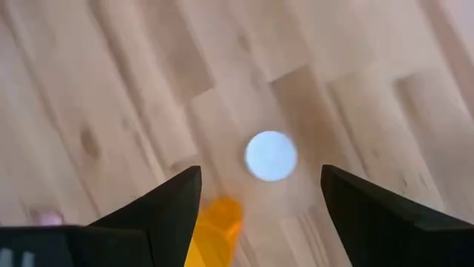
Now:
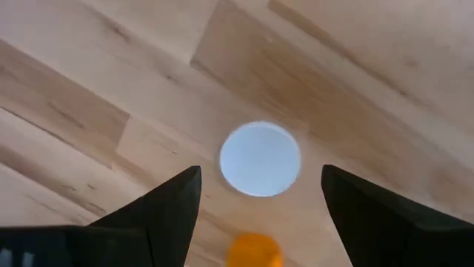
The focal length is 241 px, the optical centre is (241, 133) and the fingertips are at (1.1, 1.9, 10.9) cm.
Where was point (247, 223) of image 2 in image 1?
[234, 191]
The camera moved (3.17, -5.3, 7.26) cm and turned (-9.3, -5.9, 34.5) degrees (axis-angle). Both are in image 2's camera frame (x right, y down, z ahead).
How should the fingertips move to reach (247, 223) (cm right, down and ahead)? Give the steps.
In image 1: (234, 191)
Lens distortion: small
Without the rotation = (234, 191) rotated by (9.3, 5.9, -34.5) degrees = (280, 140)
Disparity in y = 140 - 223 = -83 px
Pixels from centre = 140 - 133 = 7 px
Depth = (focal length * move down - pixels from centre * move ahead) / disparity = (241 * (-5.3) - 7 * 7.26) / (-83) = (-1277.3 - 50.82) / (-83) = -1328.12 / (-83) = 16.0 cm
Right of the camera = (x - centre x) * depth / focal length = (247 - 241) * 16.0 / 241 = 0.4 cm
Down from the camera = (y - centre y) * depth / focal length = (223 - 133) * 16.0 / 241 = 6.0 cm
Offset = (right, down, depth) - fingertips = (0.4, 6.0, 16.0) - (1.1, 1.9, 10.9) = (-0.7, 4.1, 5.1) cm
Would the fingertips close on that exact spot? no
